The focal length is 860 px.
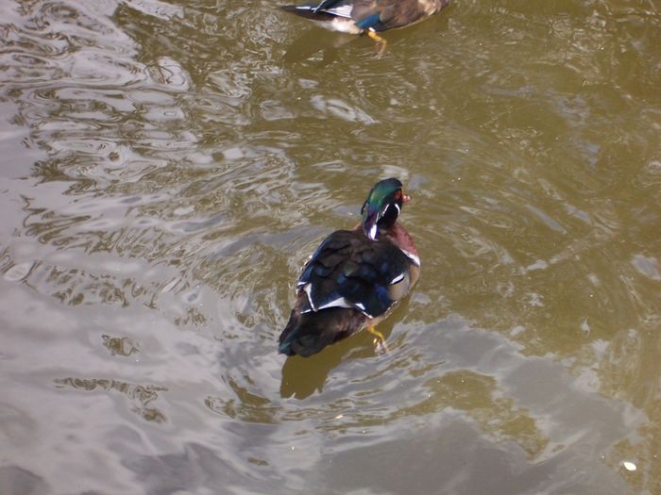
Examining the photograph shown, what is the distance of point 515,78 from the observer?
7.92 meters

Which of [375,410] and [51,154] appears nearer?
[375,410]

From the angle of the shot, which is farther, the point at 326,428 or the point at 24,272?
the point at 24,272

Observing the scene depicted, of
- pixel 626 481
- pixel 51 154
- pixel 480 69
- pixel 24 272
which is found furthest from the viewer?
pixel 480 69

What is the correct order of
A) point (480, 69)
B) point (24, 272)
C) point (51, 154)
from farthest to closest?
point (480, 69) > point (51, 154) > point (24, 272)

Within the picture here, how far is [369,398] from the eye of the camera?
4977mm

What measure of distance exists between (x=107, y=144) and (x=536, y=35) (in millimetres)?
4386

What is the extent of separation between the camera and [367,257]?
18.4 ft

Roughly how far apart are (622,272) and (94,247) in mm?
3641

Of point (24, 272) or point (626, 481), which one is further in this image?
point (24, 272)

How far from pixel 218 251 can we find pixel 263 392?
1293 millimetres

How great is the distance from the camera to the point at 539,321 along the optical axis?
5.56m

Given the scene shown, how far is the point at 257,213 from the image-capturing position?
248 inches

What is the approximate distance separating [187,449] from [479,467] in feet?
5.18

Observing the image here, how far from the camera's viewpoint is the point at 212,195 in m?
6.45

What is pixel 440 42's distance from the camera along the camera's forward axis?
865 cm

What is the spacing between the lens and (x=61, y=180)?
21.5 ft

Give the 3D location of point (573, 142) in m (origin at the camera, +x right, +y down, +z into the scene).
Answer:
(2.01, -0.87, 7.10)

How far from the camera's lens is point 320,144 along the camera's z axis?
23.2ft

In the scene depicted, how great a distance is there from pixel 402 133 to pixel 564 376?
278 centimetres

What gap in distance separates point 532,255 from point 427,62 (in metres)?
2.97

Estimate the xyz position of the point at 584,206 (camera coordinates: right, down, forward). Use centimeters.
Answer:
(190, -30, 644)

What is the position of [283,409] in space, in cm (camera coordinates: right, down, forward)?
(-27, 93, 492)
